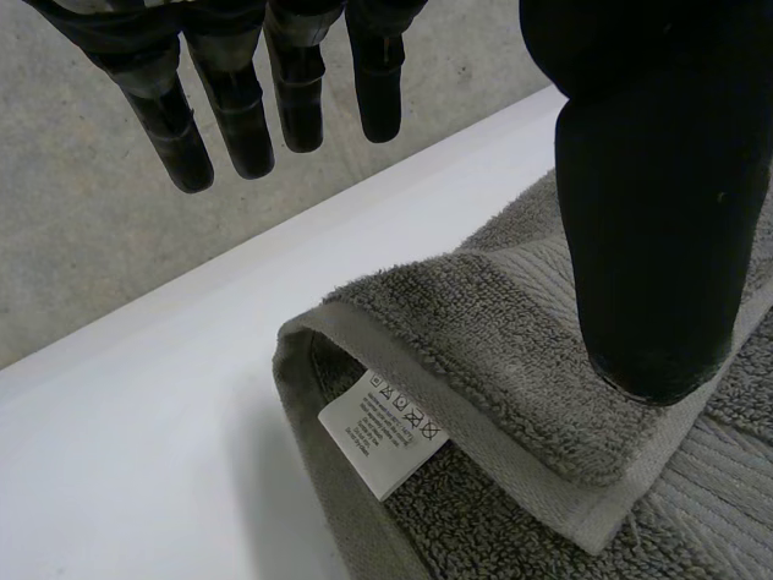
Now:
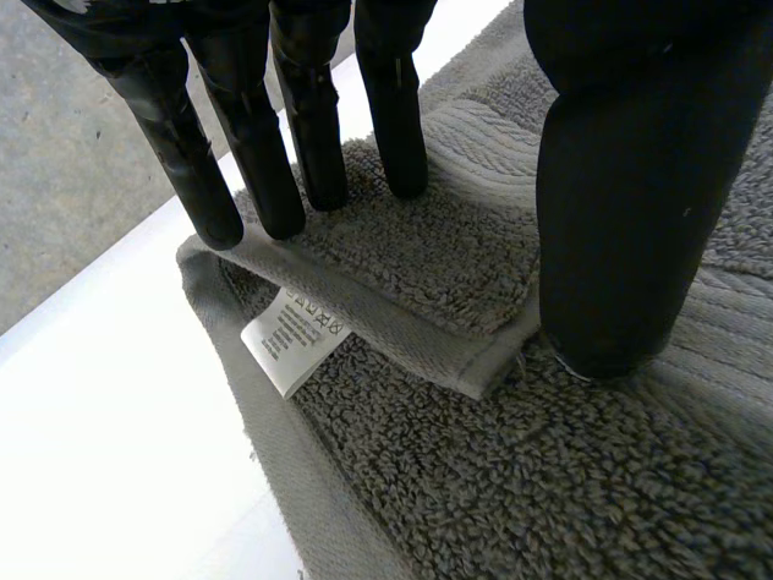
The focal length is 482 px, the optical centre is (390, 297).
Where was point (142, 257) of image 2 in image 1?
[198, 301]
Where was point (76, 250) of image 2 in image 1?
[134, 280]
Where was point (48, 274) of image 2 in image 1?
[102, 298]
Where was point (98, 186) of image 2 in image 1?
[170, 226]
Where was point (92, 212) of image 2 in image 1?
[158, 248]
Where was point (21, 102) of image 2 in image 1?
[126, 142]
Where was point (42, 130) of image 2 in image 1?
[136, 169]
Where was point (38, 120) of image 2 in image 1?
[135, 160]
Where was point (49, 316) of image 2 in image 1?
[96, 340]
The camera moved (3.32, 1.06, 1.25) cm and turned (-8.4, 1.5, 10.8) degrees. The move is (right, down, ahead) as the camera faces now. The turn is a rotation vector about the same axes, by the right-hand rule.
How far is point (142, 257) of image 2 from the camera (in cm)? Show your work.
In image 1: (198, 301)
Lens distortion: small
Corrected for the turn = (198, 301) rotated by (8.4, -1.5, -10.8) degrees = (180, 268)
Disparity in x = 180 - 142 = 38 px
Pixels from centre = 180 - 390 = -210 px
Depth = (focal length × move right - pixels from centre × move ahead) / disparity = (482 × 3.32 - (-210) × 1.25) / 38 = (1600.24 - (-262.5)) / 38 = 1862.74 / 38 = 49.0 cm
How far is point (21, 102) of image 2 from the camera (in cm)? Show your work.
In image 1: (126, 142)
Lens distortion: small
Corrected for the turn = (126, 142) rotated by (8.4, -1.5, -10.8) degrees = (62, 116)
Disparity in x = 62 - 21 = 41 px
Pixels from centre = 62 - 390 = -328 px
Depth = (focal length × move right - pixels from centre × move ahead) / disparity = (482 × 3.32 - (-328) × 1.25) / 41 = (1600.24 - (-410)) / 41 = 2010.24 / 41 = 49.0 cm
